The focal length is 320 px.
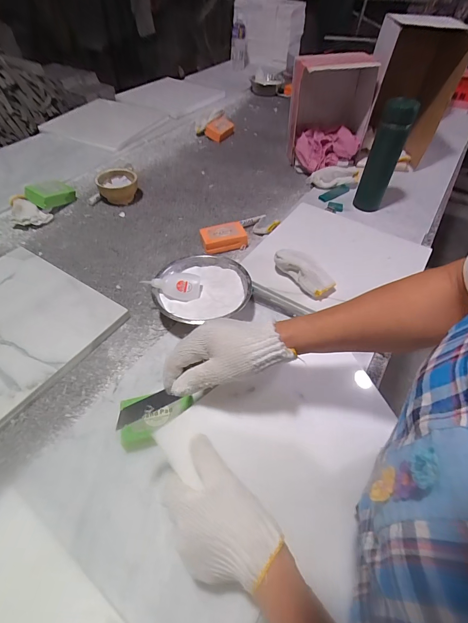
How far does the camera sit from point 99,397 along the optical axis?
46.7 cm

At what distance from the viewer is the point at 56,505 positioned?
0.372 metres

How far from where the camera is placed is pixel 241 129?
3.628 feet

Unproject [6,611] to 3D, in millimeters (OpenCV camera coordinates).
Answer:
(-218, 287, 309)

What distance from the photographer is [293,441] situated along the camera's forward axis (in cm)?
39.9

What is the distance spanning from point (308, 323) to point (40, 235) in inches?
25.53

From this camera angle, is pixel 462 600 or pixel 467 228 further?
pixel 467 228

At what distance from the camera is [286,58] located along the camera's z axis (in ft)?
5.083

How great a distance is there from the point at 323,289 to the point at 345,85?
0.638 meters

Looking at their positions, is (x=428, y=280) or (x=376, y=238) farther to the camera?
(x=376, y=238)

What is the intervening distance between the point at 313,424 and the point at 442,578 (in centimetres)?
26.3

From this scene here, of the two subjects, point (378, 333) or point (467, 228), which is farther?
point (467, 228)

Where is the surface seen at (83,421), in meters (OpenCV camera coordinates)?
(-0.207, 0.151, 0.443)

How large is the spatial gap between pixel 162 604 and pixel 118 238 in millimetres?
628

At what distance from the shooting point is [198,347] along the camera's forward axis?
338 millimetres

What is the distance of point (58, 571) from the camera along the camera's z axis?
329mm

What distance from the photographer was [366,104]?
0.975 m

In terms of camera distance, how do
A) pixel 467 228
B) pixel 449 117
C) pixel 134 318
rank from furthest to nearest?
1. pixel 467 228
2. pixel 449 117
3. pixel 134 318

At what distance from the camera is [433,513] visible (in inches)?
6.65

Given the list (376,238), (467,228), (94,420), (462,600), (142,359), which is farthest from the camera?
(467,228)

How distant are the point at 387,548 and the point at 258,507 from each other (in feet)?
0.436

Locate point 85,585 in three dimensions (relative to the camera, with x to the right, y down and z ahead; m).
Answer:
(-0.149, 0.275, 0.323)

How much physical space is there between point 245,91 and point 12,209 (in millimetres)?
1083
